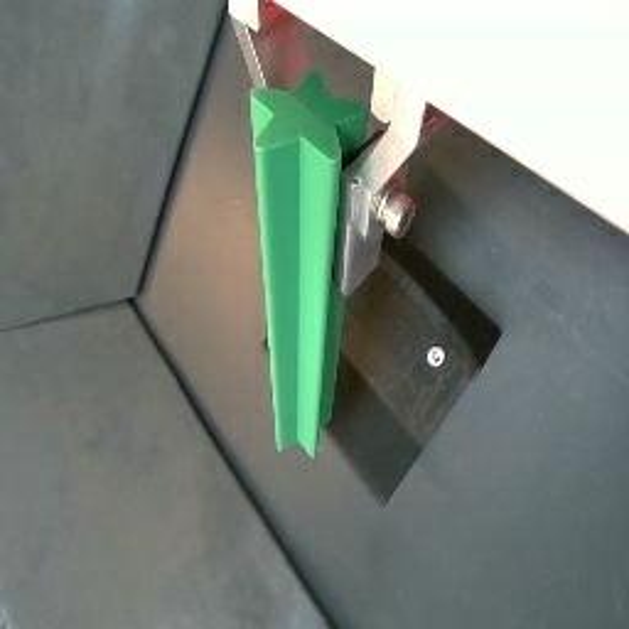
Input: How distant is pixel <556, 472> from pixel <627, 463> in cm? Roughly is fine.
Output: 3 cm.
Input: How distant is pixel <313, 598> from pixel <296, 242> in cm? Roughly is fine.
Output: 28 cm.
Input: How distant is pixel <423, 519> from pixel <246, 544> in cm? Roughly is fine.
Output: 16 cm.
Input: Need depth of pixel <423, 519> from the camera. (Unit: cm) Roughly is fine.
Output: 27 cm.
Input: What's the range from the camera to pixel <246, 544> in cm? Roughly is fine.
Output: 34 cm.
